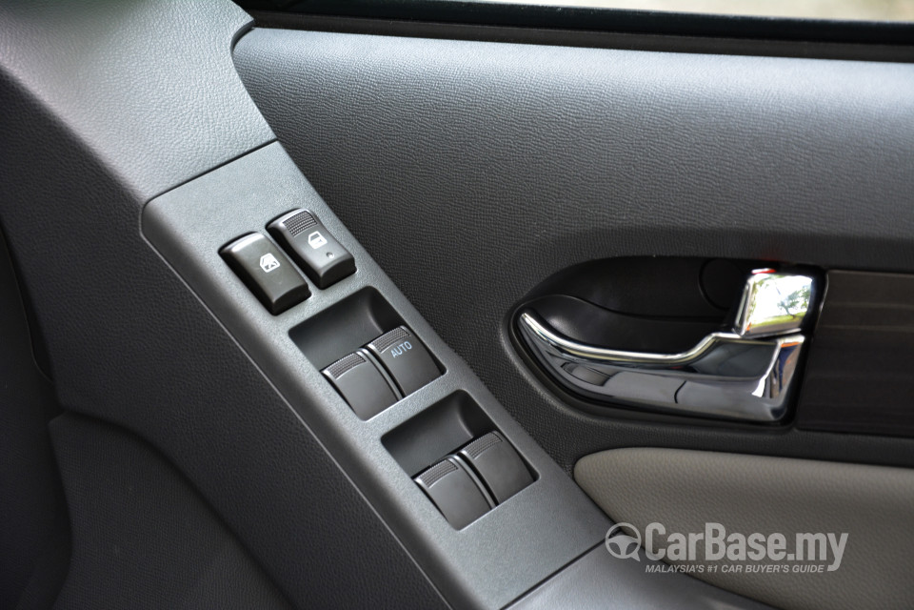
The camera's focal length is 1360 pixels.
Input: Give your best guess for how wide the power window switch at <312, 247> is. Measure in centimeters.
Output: 1.8
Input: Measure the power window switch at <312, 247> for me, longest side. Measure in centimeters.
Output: 3.6
